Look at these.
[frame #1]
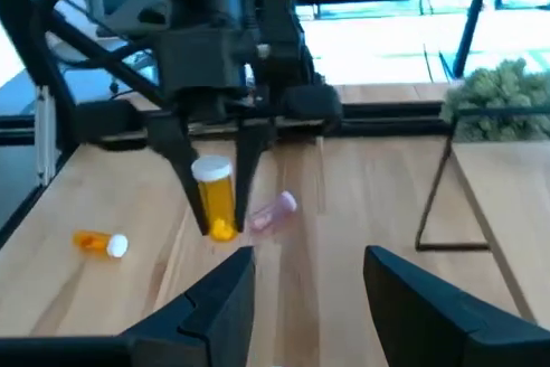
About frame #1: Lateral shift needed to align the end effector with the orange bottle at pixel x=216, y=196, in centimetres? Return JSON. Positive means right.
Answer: {"right_cm": -5.5}
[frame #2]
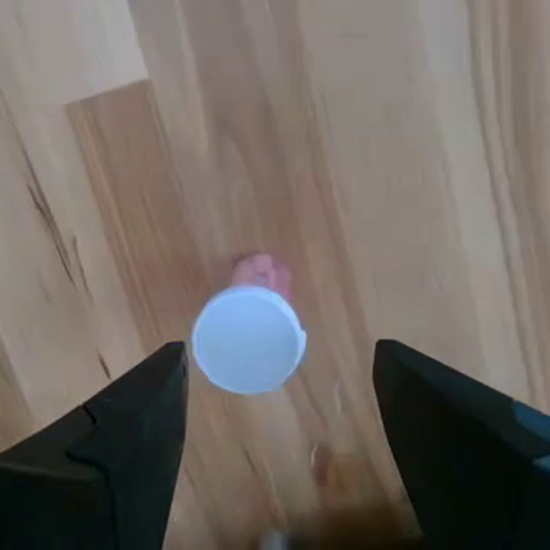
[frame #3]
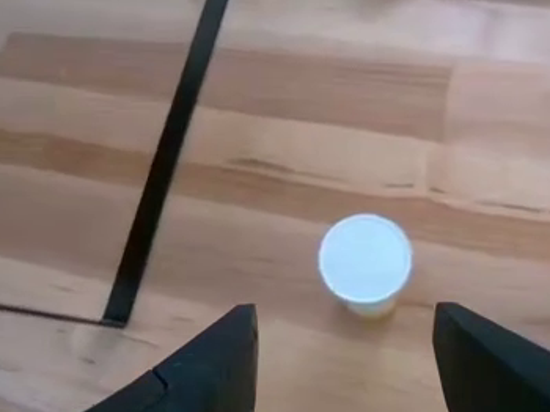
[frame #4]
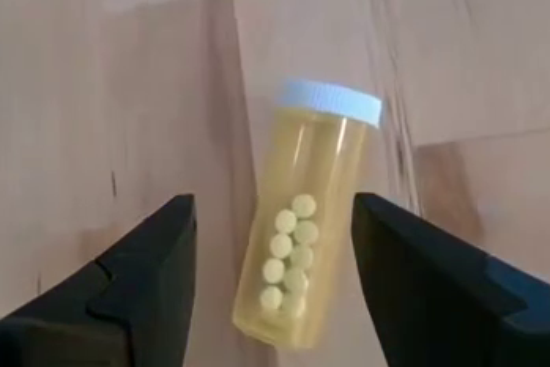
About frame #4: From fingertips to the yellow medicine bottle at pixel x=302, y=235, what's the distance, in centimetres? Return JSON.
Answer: {"answer_cm": 3.1}
